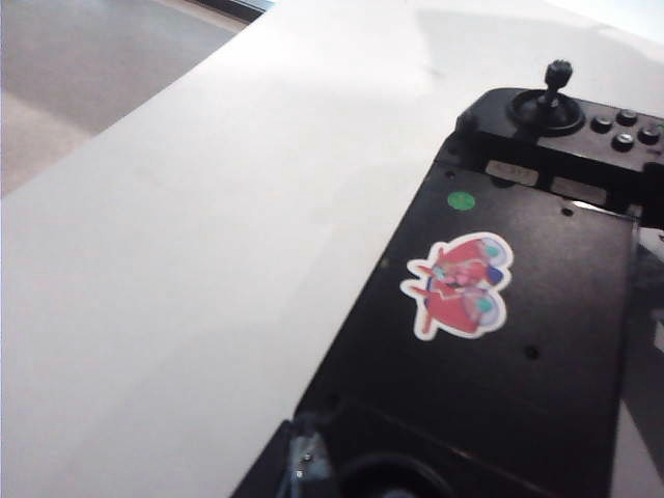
- In the left-right direction, how far is the remote control at (488,415) from the fingers?
(1) left: 49mm
(2) right: 49mm
- 2
- The remote control at (488,415): how far in front of the fingers, along the direction the hand points?
(1) 15mm
(2) 4mm
(3) 28mm
(4) 8mm
- 3
